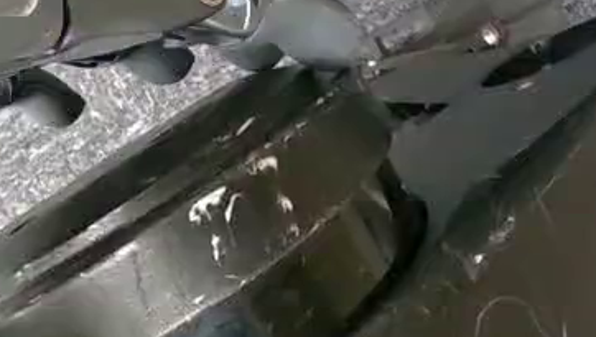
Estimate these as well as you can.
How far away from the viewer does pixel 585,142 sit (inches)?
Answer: 7.2 in, roughly.
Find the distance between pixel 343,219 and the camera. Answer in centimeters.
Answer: Roughly 13.1 cm.
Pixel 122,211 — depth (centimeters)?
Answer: Estimated at 11.6 cm.
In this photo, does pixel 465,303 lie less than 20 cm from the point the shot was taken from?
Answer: Yes
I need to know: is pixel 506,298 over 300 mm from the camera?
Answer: No
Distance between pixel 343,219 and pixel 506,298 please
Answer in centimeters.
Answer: Somewhere around 4.0 cm.
